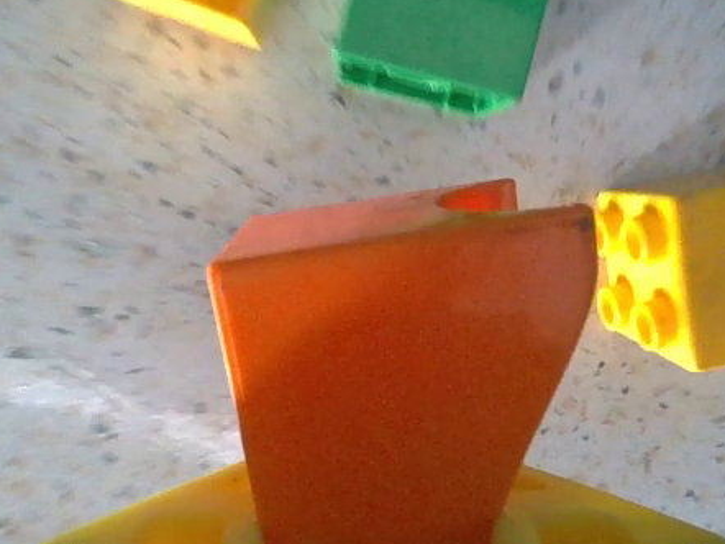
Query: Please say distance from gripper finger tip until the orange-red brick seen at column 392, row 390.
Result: approx. 3.6 centimetres
